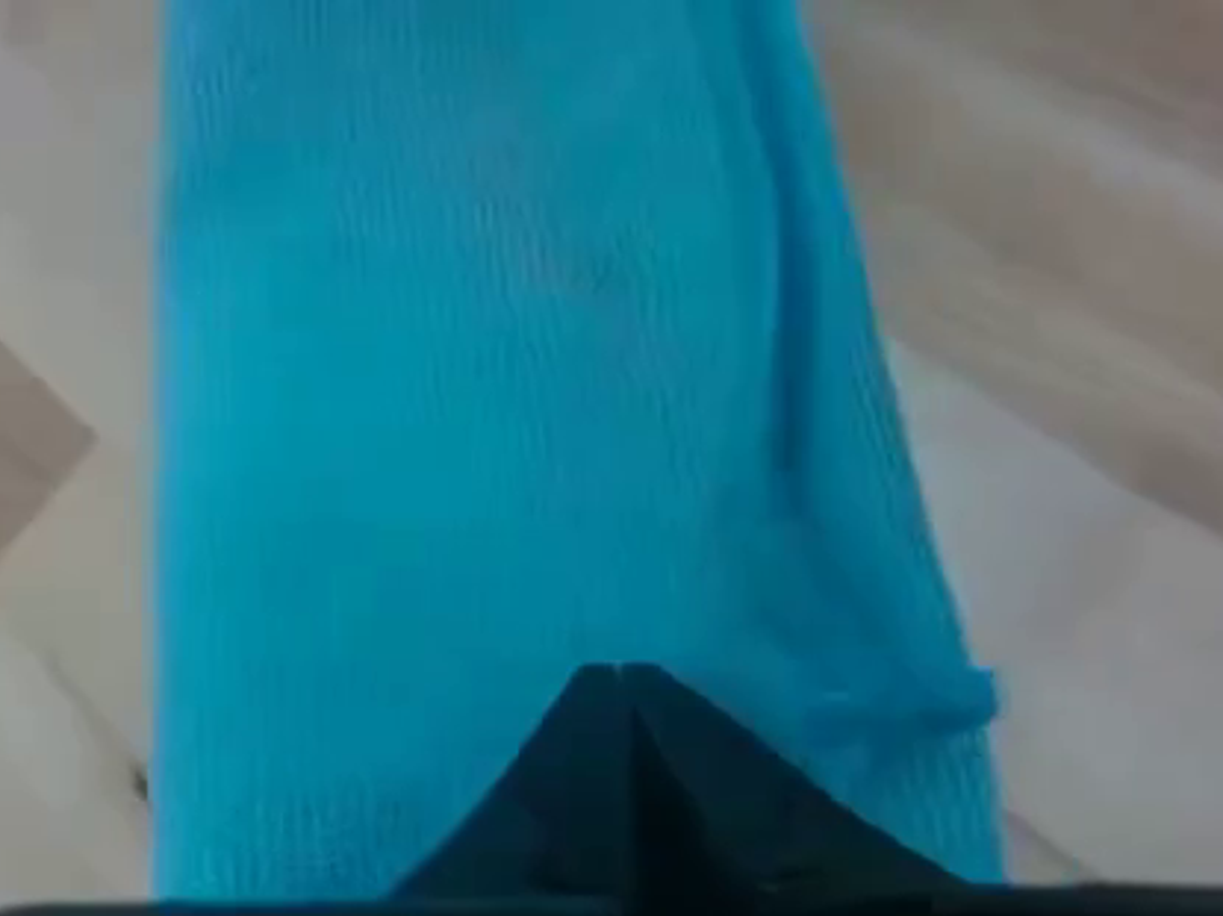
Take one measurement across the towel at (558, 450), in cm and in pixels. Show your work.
Actual size ≈ 11.2 cm
Edges: (160, 450), (903, 450)
Apparent size = 903 - 160 = 743 px
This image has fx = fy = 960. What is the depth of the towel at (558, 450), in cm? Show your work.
Distance from the camera = focal length * actual size / apparent size = 960 * 11.2 / 743 = 14.5 cm
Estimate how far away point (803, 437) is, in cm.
13.1
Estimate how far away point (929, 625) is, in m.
0.120
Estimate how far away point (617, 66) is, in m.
0.152
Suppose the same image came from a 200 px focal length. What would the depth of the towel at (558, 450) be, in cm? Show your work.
Distance from the camera = focal length * actual size / apparent size = 200 * 11.2 / 743 = 3.0 cm
